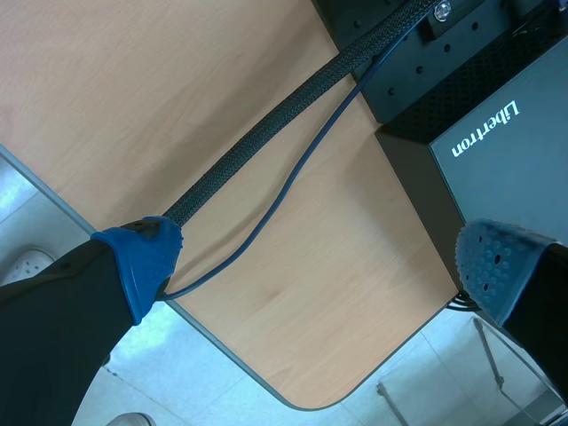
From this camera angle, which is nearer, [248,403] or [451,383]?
[248,403]

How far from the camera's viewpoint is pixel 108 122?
0.817 feet

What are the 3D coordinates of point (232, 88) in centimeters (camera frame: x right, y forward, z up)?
(-4.2, 26.4, 10.0)

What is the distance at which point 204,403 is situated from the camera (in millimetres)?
1244

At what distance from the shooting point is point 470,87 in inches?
10.43

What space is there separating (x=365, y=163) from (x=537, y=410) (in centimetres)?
232.2

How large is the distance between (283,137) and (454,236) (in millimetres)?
172

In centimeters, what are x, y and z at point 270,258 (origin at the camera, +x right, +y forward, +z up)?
(-1.5, 31.9, -3.6)

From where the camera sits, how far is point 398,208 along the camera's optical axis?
33.9 centimetres

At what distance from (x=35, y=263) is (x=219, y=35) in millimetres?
920

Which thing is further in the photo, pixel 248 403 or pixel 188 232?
pixel 248 403

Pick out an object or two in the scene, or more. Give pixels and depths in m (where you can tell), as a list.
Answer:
- black box (480, 116): 0.242 m
- thick black braided cable (294, 106)

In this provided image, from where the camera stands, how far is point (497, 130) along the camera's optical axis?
0.817 ft

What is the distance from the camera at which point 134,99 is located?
24.9 centimetres

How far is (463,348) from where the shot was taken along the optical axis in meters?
1.597

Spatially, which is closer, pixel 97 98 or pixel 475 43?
pixel 97 98

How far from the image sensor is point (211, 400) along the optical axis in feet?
4.102

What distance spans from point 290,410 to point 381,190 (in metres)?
1.319
